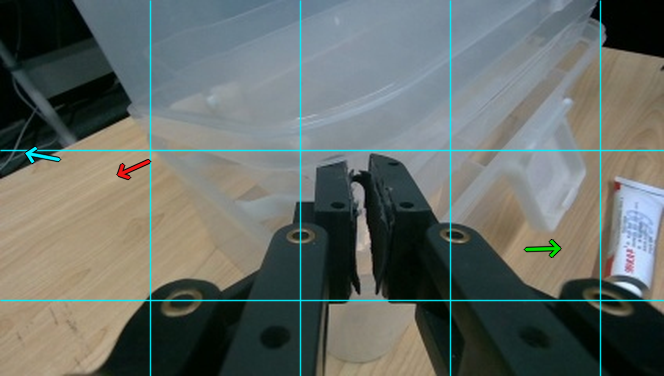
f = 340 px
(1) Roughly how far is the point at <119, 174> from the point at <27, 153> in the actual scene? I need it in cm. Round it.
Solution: 162 cm
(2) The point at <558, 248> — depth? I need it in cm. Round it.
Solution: 25 cm
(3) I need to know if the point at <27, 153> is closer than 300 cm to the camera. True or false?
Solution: true
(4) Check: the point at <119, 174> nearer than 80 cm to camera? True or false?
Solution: true
